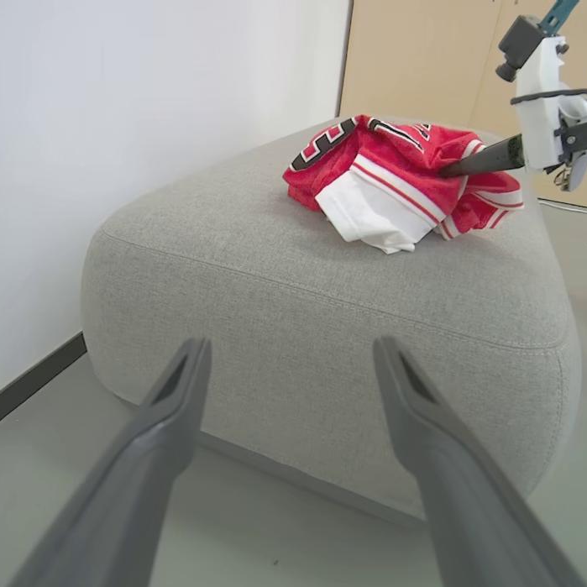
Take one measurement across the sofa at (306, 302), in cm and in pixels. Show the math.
Actual span ≈ 49.4 cm
Opposite edges: (100, 227), (577, 401)
Span in pixels = √((577 − 100)² + (401 − 227)²) = 508 px
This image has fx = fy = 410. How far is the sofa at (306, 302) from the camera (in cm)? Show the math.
Depth = focal length × actual span / span in pixels = 410 × 49.4 / 508 = 39.9 cm
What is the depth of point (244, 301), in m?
0.381
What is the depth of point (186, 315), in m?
0.402
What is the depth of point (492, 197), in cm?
37.4
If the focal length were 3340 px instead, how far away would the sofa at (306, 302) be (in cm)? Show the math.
Depth = focal length × actual span / span in pixels = 3340 × 49.4 / 508 = 324.8 cm
